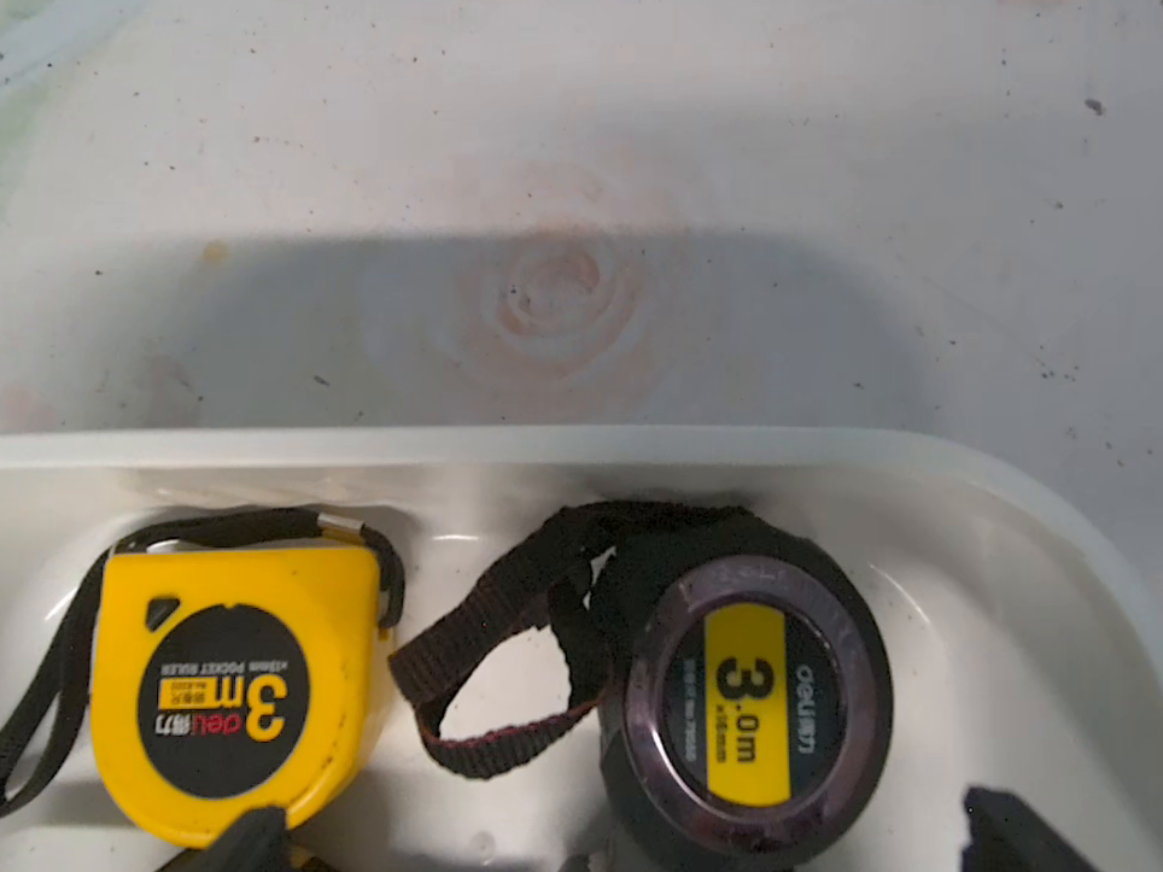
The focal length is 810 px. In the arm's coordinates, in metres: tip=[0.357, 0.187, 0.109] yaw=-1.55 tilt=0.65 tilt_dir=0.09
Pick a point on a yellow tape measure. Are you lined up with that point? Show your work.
Yellow tape measure: pixel (241, 685)
Spot straight below the gripper: (618, 712)
Error right in the picture ≈ -0.076 m
Error up in the picture ≈ 0.002 m
Picture right, in the arm's axes = (cos(yaw), sin(yaw)) = (cos(-1.55), sin(-1.55)) = (0.021, -1.000)
Picture up, in the arm's axes = (-sin(yaw), cos(yaw)) = (1.000, 0.021)
Move = error right × picture right + error up × picture up = -0.076 × (0.021, -1.000) + 0.002 × (1.000, 0.021) = (0.000, 0.076) m
Target = tip + move = (0.357, 0.187) + (0.000, 0.076) = (0.357, 0.263) m
Distance to move = √(0.000² + 0.076²) = 0.076 m
Lined up (within 0.02 m)? 0.076 ≥ 0.02, so no
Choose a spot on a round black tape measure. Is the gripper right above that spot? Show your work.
Round black tape measure: pixel (748, 720)
Spot straight below the gripper: (618, 712)
Error right in the picture ≈ 0.024 m
Error up in the picture ≈ -0.001 m
Picture right, in the arm's axes = (cos(yaw), sin(yaw)) = (cos(-1.55), sin(-1.55)) = (0.021, -1.000)
Picture up, in the arm's axes = (-sin(yaw), cos(yaw)) = (1.000, 0.021)
Move = error right × picture right + error up × picture up = 0.024 × (0.021, -1.000) + (-0.001) × (1.000, 0.021) = (0.000, -0.024) m
Target = tip + move = (0.357, 0.187) + (0.000, -0.024) = (0.357, 0.163) m
Distance to move = √(0.000² + (-0.024)²) = 0.024 m
Lined up (within 0.02 m)? 0.024 ≥ 0.02, so no
